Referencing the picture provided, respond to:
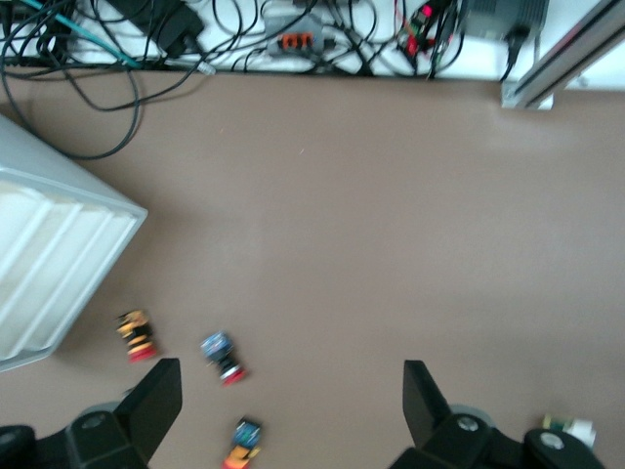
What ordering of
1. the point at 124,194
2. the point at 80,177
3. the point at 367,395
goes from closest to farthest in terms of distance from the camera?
the point at 80,177
the point at 367,395
the point at 124,194

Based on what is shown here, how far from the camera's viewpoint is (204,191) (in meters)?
0.620

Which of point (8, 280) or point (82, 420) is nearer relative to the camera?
point (82, 420)

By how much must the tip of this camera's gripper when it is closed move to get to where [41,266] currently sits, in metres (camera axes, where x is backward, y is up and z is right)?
(-0.305, 0.028, -0.333)

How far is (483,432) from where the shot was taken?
0.101 metres

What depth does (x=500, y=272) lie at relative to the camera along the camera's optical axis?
59.4 centimetres

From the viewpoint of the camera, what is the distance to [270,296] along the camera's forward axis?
60.4 centimetres

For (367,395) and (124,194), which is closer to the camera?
(367,395)

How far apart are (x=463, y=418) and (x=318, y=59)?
2.023 feet

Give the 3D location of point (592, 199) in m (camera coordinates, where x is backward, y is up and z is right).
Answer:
(-0.597, 0.062, 0.440)

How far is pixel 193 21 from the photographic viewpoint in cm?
62.1

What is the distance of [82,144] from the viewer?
0.633m

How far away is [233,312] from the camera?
0.605 metres

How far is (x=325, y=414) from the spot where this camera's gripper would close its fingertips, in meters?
0.474

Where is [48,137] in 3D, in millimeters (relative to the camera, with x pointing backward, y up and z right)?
(-636, 172, -453)

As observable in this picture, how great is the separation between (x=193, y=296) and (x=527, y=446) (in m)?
0.571

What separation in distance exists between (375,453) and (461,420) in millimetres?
554

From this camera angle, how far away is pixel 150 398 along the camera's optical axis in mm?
124

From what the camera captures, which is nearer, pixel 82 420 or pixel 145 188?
pixel 82 420

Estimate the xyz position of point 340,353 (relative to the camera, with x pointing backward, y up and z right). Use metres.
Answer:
(-0.594, -0.180, 0.039)

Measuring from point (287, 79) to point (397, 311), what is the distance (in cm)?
41.9

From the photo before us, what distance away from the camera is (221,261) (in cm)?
61.1

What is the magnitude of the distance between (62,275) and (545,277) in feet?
2.346

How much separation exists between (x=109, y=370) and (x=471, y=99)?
0.732m

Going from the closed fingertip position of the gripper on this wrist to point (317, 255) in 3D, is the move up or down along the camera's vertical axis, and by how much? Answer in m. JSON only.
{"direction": "up", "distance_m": 0.035}

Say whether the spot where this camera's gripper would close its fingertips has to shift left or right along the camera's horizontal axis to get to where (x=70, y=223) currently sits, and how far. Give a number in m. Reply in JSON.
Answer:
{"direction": "left", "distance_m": 0.296}

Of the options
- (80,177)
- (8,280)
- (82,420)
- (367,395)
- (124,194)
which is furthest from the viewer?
(124,194)
